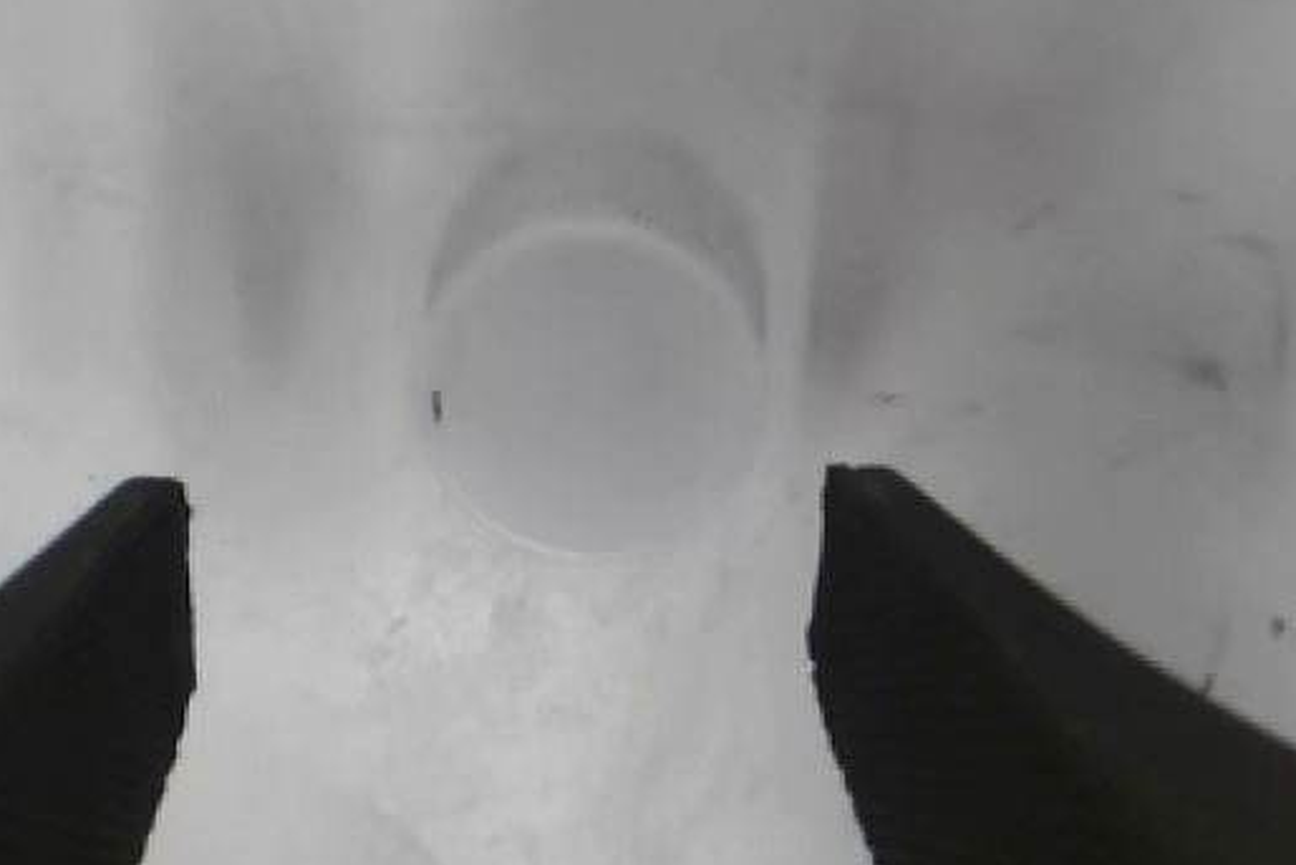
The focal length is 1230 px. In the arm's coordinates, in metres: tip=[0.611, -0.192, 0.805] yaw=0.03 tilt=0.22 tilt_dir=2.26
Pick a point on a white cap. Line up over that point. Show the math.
White cap: at (593, 377)
Where the gripper would land: (531, 461)
Error right in the picture ≈ 0.007 m
Error up in the picture ≈ 0.011 m
Picture right, in the arm's axes = (cos(yaw), sin(yaw)) = (cos(0.03), sin(0.03)) = (1.000, 0.030)
Picture up, in the arm's axes = (-sin(yaw), cos(yaw)) = (-0.030, 1.000)
Move = error right × picture right + error up × picture up = 0.007 × (1.000, 0.030) + 0.011 × (-0.030, 1.000) = (0.007, 0.011) m
New position = tip + move = (0.611, -0.192) + (0.007, 0.011) = (0.618, -0.181) m
Length of the move = √(0.007² + 0.011²) = 0.013 m
Lined up before the move (within 0.02 m)? 0.013 < 0.02, so yes
